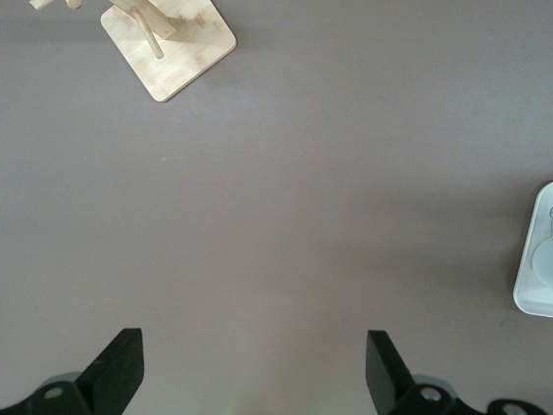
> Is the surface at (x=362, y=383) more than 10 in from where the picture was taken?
Yes
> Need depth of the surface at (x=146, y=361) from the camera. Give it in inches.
About 27.5 in from the camera.
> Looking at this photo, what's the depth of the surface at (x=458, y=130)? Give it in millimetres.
It's 581 mm away.
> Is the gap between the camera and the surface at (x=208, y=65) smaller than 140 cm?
Yes
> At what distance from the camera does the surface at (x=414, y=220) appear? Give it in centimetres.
61.1 cm or so.
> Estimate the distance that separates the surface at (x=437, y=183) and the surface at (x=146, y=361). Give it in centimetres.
It's about 60.1 cm.
